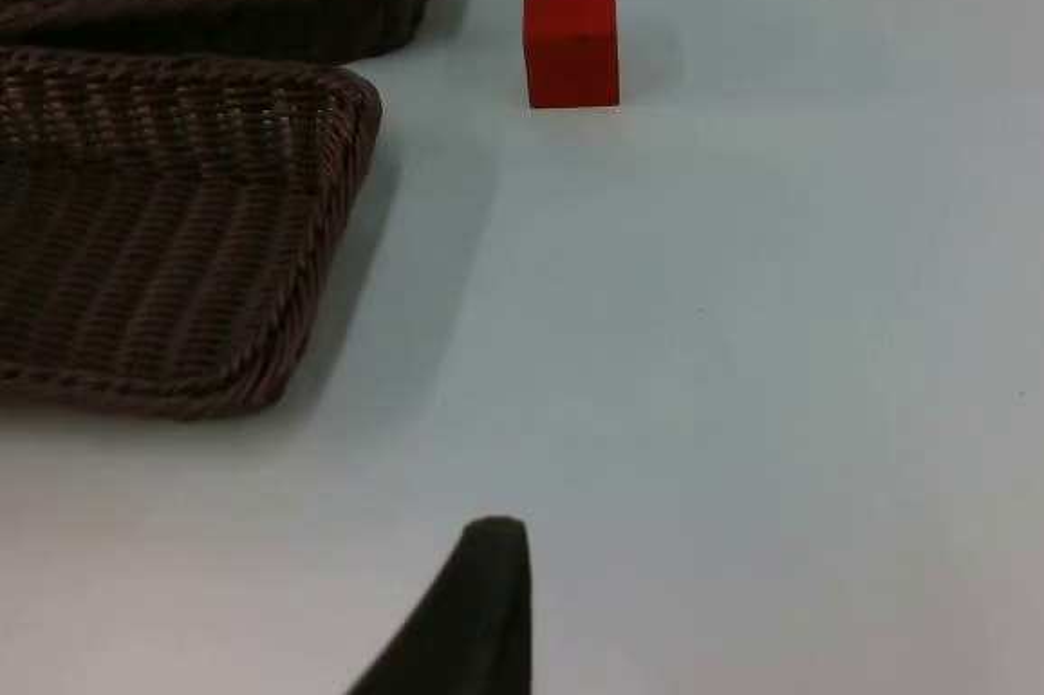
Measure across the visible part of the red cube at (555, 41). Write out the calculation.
Actual size: about 4.8 cm
Endpoints: (522, 43), (618, 40)
Apparent size = sqrt((618 - 522)^2 + (43 - 40)^2) = 96 px
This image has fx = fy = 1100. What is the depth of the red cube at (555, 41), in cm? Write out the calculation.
Depth = focal length * actual size / apparent size = 1100 * 4.8 / 96 = 55.0 cm
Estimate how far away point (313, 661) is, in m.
0.404
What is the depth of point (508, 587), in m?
0.098
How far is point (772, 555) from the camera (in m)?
0.420
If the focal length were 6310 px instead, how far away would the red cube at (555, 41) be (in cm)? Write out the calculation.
Depth = focal length * actual size / apparent size = 6310 * 4.8 / 96 = 315.5 cm
